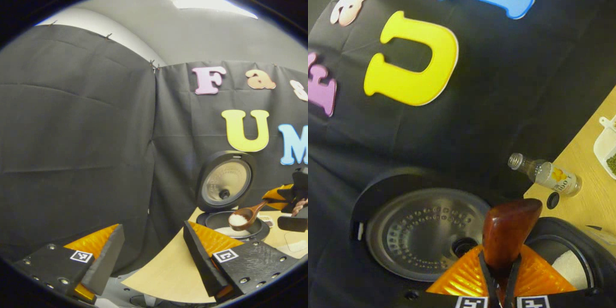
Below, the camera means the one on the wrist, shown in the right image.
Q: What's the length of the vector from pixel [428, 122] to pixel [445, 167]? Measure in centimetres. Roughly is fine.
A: I'd say 18 cm.
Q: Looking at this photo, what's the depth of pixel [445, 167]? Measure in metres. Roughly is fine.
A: Roughly 0.66 m from the viewpoint.
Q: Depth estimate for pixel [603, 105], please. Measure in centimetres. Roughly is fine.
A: Depth: 43 cm.
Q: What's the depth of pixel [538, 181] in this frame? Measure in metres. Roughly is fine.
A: About 0.41 m.
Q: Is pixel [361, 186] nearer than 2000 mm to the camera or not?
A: yep
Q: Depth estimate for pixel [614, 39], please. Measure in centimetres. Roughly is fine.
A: Around 32 cm.
